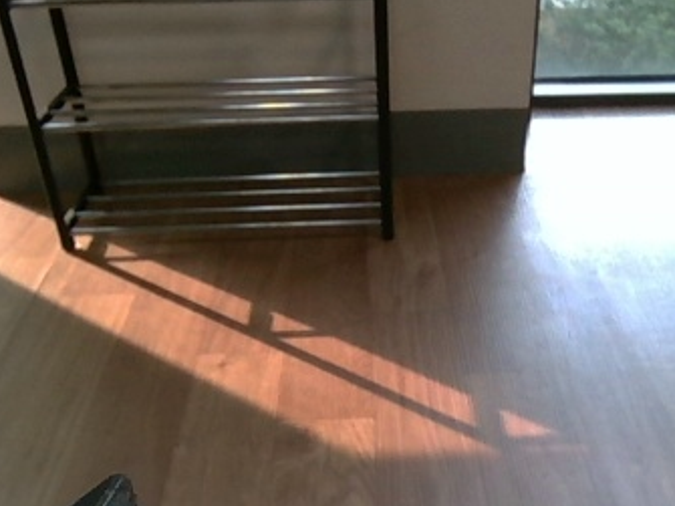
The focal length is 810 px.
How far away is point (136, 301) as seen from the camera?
41.49 inches

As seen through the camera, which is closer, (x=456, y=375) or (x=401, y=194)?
(x=456, y=375)

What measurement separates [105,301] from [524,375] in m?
0.544

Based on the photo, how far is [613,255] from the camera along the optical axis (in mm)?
1084

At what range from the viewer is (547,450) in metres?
0.759

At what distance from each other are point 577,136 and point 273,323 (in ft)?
2.553

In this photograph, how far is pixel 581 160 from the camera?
138.2cm

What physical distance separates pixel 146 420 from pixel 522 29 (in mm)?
817

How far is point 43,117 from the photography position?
124.5 centimetres

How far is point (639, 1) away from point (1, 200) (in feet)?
4.090

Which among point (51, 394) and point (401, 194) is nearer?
point (51, 394)

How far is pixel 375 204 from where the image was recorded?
125.9 cm

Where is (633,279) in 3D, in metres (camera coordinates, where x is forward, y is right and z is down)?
(1.027, 0.389, 0.034)

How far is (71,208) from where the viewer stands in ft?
4.352

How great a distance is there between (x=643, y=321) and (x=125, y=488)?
0.934m

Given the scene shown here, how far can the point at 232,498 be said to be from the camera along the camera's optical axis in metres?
0.733

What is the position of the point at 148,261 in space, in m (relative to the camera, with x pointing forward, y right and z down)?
(1.154, -0.263, 0.013)

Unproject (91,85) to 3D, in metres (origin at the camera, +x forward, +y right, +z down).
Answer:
(1.321, -0.383, -0.260)

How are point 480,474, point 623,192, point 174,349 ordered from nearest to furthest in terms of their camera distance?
point 480,474 < point 174,349 < point 623,192

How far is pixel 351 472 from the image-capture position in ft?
2.470

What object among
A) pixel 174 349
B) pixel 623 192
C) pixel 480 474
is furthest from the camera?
pixel 623 192

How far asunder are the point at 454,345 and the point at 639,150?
69.5 centimetres

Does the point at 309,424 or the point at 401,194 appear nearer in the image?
the point at 309,424
